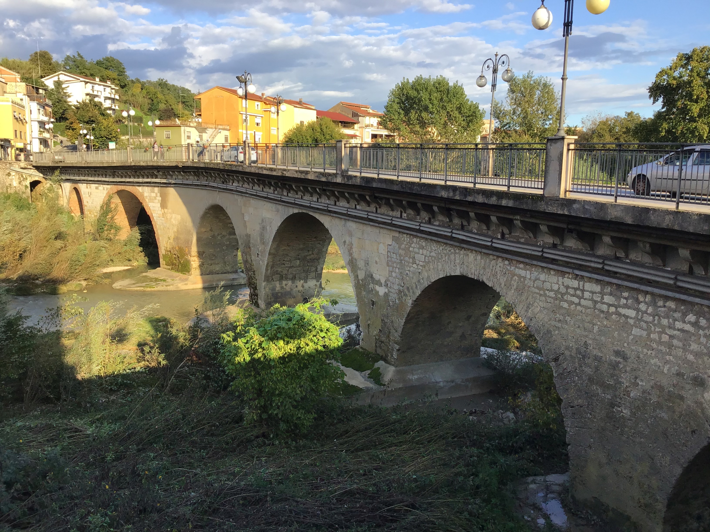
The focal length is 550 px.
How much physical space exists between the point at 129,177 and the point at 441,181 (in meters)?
22.4

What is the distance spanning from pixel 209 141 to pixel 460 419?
35.4 meters

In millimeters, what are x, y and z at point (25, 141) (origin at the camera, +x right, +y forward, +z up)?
(-29199, 48750, 11061)

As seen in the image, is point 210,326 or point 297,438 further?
point 210,326

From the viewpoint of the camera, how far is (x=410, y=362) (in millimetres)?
11781

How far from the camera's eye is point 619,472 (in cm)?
693

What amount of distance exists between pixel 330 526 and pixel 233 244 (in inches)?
789

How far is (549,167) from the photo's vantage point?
24.1 ft

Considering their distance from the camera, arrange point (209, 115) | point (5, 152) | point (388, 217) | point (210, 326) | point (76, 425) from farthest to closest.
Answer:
1. point (209, 115)
2. point (5, 152)
3. point (210, 326)
4. point (388, 217)
5. point (76, 425)

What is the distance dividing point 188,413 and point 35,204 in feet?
87.2

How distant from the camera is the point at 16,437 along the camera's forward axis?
23.4ft

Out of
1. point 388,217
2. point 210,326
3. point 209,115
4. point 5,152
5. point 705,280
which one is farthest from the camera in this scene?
point 209,115

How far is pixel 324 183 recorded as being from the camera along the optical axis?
13.0 metres

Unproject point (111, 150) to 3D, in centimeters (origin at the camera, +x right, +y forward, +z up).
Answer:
(-1329, 3000, 634)

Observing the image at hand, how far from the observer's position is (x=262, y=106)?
154 feet

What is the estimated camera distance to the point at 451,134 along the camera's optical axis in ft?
139

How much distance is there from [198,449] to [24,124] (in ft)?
169

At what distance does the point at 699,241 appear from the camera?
5672 millimetres

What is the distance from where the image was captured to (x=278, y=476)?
22.6 feet

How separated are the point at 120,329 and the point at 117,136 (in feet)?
134

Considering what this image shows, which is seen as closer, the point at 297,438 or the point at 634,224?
the point at 634,224

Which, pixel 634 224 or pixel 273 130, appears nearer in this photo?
pixel 634 224

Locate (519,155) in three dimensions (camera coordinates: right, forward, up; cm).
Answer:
(245, 816, 164)
